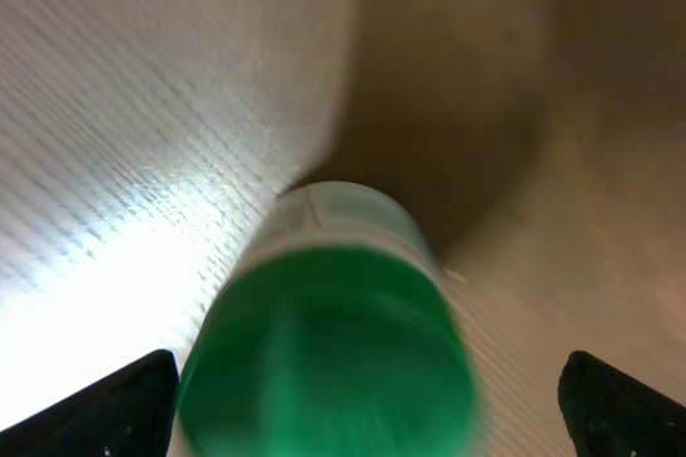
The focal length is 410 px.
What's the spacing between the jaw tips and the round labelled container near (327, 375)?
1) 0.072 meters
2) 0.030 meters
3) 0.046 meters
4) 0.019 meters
4
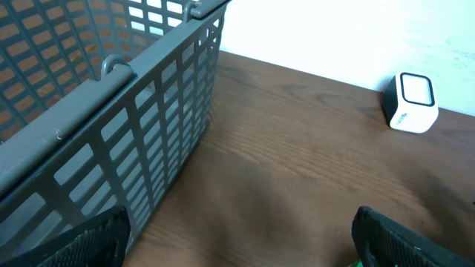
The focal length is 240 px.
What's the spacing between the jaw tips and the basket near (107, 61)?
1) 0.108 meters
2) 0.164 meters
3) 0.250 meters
1
